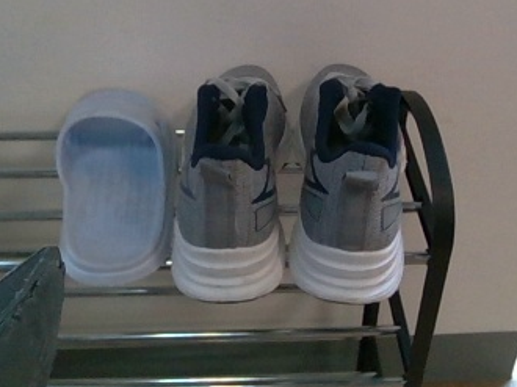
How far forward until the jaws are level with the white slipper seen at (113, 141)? Roughly 37 centimetres ahead of the tips.
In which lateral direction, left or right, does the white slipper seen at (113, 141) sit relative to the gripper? My answer: left.
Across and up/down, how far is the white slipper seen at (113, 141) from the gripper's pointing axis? It's 14 centimetres to the left and 20 centimetres down in the gripper's frame.
